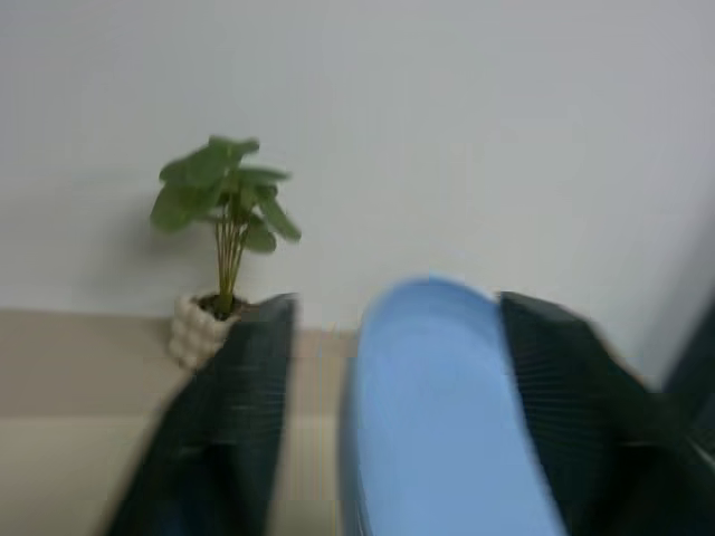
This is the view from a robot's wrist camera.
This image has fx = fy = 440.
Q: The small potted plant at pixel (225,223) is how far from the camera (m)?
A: 0.511 metres from the camera.
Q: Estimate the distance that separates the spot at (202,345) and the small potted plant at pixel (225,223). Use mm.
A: roughly 140 millimetres
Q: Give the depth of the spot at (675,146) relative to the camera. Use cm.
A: Around 83.7 centimetres.
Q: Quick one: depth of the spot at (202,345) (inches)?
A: 19.7 inches or so.
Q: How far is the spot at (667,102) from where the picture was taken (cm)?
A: Close to 80.0 centimetres.
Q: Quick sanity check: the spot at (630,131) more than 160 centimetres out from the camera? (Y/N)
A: N
